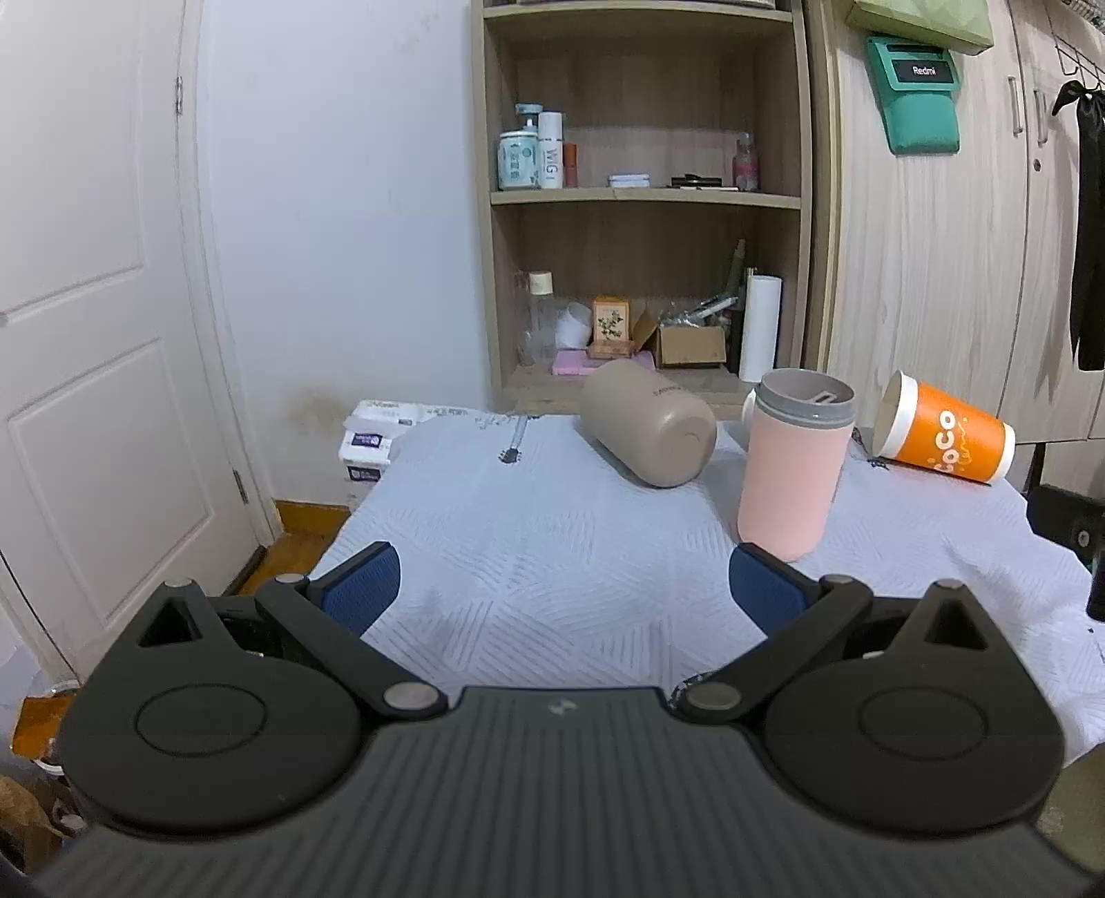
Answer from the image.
If you extend the line from the tan cup near (650, 422) through the orange paper cup near (942, 435) beyond the orange paper cup near (942, 435), does it keep heading left or right horizontally?
Right.

In the camera's view, should the gripper head left or right to get from the orange paper cup near (942, 435) to the tan cup near (650, 422)?
Left.

